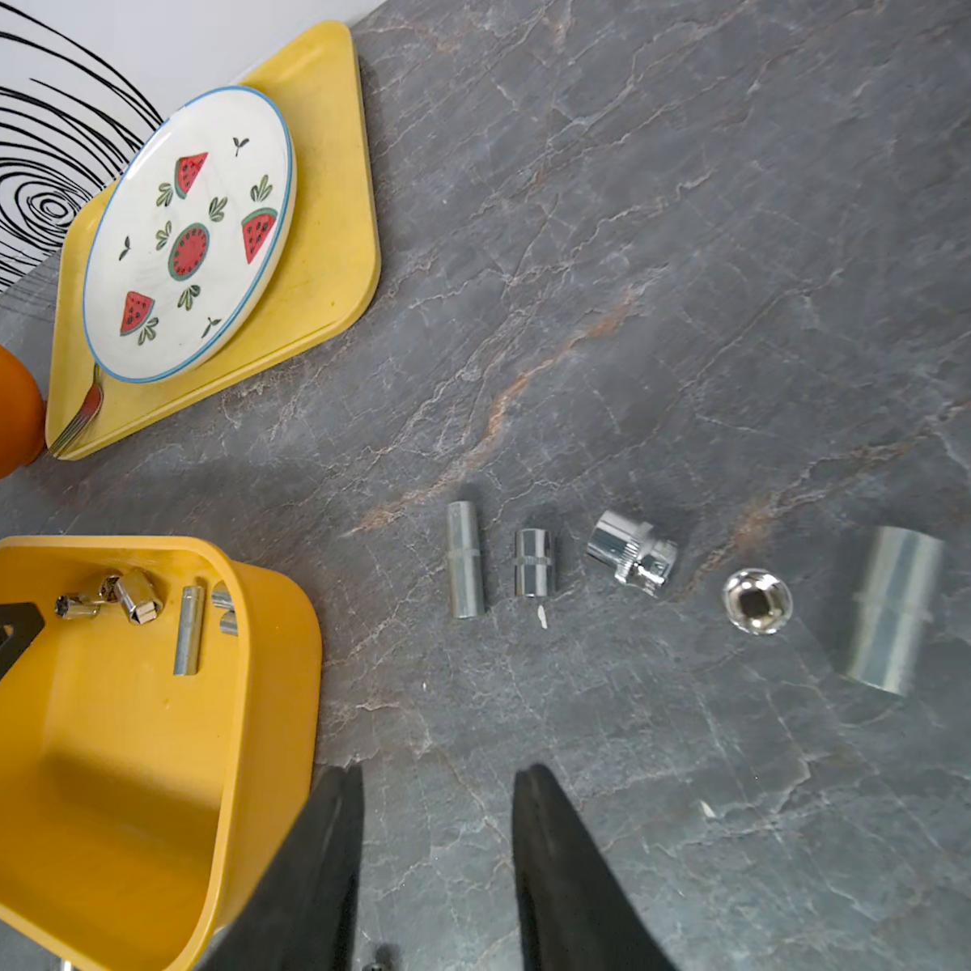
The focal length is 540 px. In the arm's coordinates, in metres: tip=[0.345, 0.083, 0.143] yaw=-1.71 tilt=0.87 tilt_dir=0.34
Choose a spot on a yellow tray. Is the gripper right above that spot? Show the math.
Yellow tray: at (318, 294)
Spot straight below the gripper: (606, 718)
Gap right in the image ≈ -0.148 m
Gap up in the image ≈ 0.214 m
Image right, in the arm's axes = (cos(yaw), sin(yaw)) = (cos(-1.71), sin(-1.71)) = (-0.139, -0.990)
Image up, in the arm's axes = (-sin(yaw), cos(yaw)) = (0.990, -0.139)
Move = gap right × image right + gap up × image up = -0.148 × (-0.139, -0.990) + 0.214 × (0.990, -0.139) = (0.232, 0.117) m
New position = tip + move = (0.345, 0.083) + (0.232, 0.117) = (0.577, 0.200) m
Length of the move = √(0.232² + 0.117²) = 0.260 m
Lined up (within 0.02 m)? 0.260 ≥ 0.02, so no
